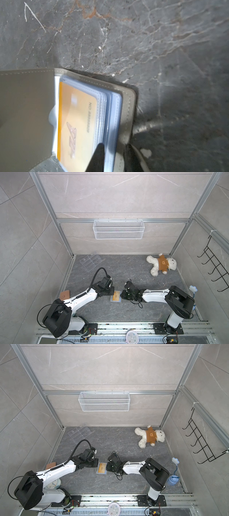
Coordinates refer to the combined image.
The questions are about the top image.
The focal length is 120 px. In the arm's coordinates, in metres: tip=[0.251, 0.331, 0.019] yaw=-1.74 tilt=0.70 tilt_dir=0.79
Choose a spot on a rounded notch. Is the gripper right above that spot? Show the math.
Rounded notch: at (52, 119)
Going straight down, the gripper lands at: (118, 147)
Error right in the image ≈ -0.088 m
Error up in the image ≈ 0.003 m
Image right, in the arm's axes = (cos(yaw), sin(yaw)) = (cos(-1.74), sin(-1.74)) = (-0.168, -0.986)
Image up, in the arm's axes = (-sin(yaw), cos(yaw)) = (0.986, -0.168)
Move = error right × image right + error up × image up = -0.088 × (-0.168, -0.986) + 0.003 × (0.986, -0.168) = (0.018, 0.086) m
Target = tip + move = (0.251, 0.331) + (0.018, 0.086) = (0.269, 0.417) m
Distance to move = √(0.018² + 0.086²) = 0.088 m
Lined up (within 0.02 m)? 0.088 ≥ 0.02, so no
